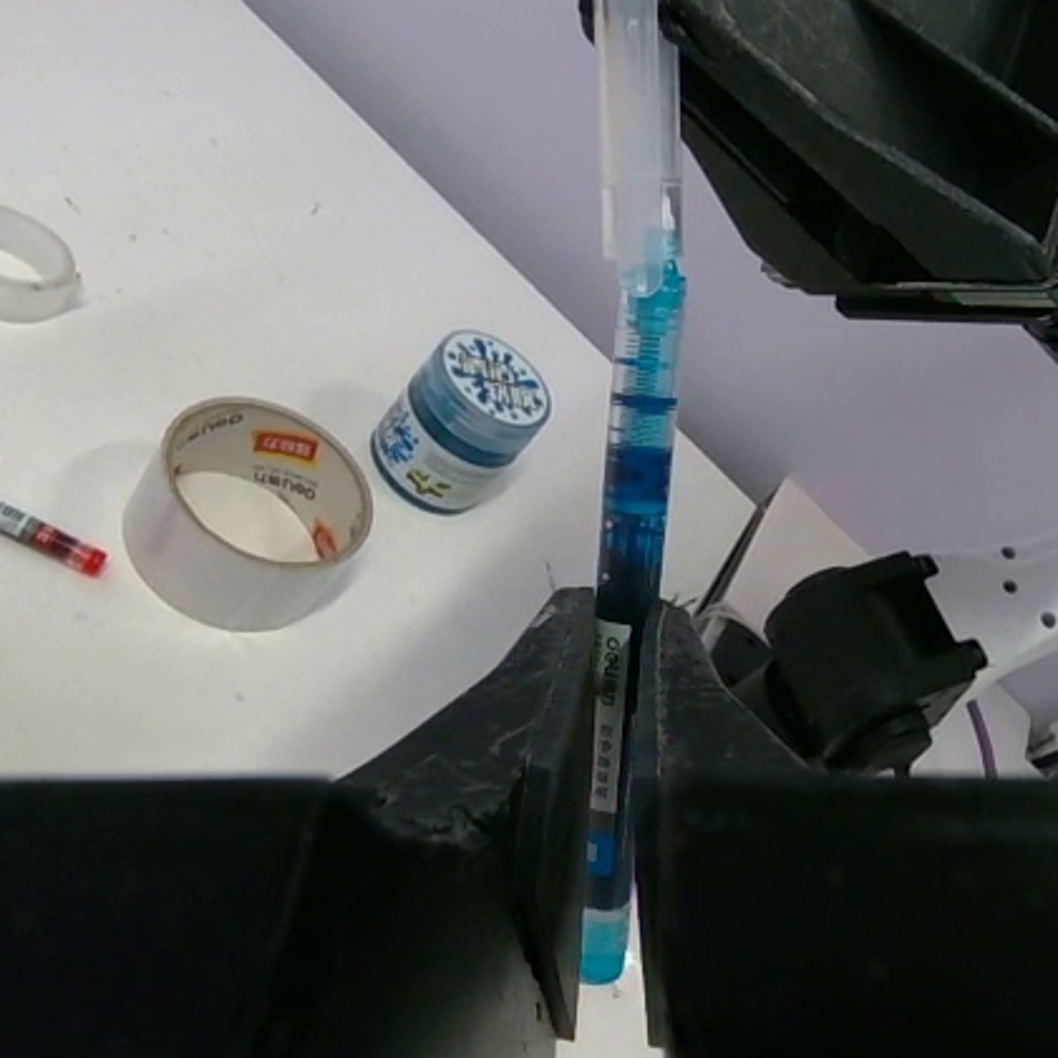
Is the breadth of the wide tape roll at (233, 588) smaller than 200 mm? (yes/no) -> yes
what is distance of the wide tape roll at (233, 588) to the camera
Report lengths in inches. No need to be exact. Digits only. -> 15
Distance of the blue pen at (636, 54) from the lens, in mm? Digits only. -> 131
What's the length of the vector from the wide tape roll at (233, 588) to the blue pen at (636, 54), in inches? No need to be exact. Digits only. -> 12
